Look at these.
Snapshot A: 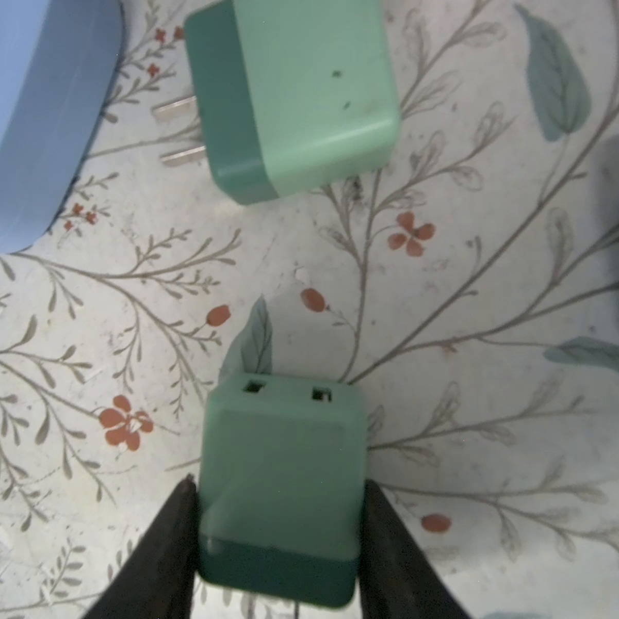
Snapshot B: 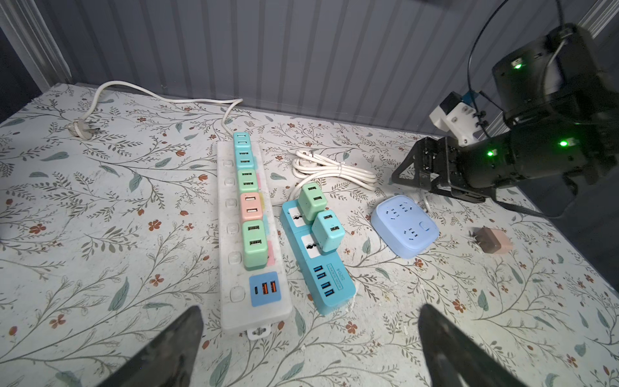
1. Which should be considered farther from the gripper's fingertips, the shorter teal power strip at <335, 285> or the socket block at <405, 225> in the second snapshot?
The socket block.
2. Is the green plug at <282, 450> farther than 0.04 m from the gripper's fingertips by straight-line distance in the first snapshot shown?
No.
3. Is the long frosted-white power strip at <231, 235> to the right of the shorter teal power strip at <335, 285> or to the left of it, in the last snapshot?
Left.
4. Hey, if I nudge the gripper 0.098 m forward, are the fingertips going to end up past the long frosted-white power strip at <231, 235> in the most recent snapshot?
No.
